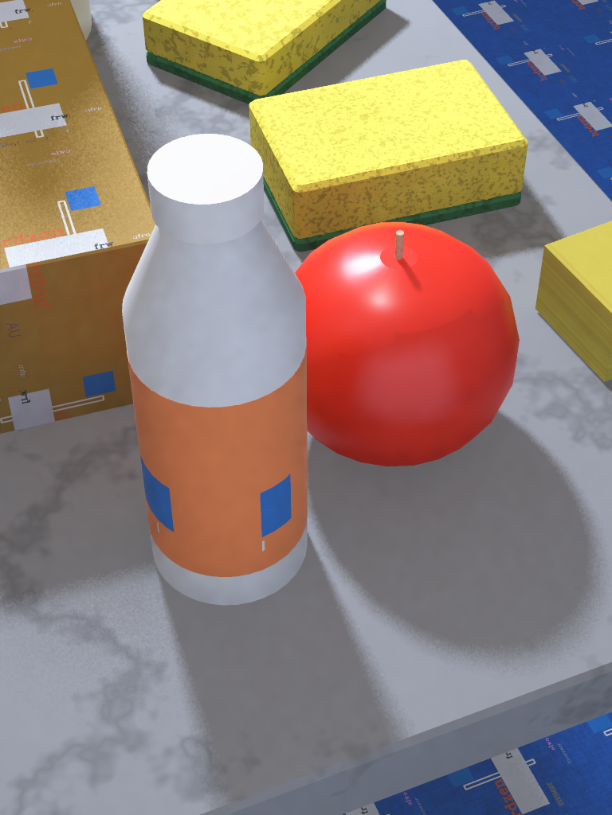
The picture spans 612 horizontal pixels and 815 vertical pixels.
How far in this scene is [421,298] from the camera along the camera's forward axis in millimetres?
466

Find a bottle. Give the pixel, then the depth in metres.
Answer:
(218,377), 0.401 metres

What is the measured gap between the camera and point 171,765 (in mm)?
436

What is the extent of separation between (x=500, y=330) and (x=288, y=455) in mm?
89

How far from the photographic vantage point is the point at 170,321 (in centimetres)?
39.5

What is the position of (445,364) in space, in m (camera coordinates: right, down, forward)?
(0.044, -0.014, 0.465)

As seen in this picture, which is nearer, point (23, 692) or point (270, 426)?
point (270, 426)

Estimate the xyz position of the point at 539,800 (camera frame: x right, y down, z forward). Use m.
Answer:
(0.231, 0.389, 1.458)

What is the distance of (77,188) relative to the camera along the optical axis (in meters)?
0.506

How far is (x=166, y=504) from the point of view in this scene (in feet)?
1.473

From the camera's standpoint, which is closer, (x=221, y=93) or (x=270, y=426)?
(x=270, y=426)

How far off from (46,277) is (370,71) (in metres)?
0.259

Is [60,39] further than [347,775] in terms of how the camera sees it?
Yes

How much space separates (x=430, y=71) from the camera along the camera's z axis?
0.628 meters

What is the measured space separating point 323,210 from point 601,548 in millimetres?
180

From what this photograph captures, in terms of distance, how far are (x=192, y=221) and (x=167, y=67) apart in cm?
32.8

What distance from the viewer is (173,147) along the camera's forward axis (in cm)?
38.8

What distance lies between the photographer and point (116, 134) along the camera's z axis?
1.729ft
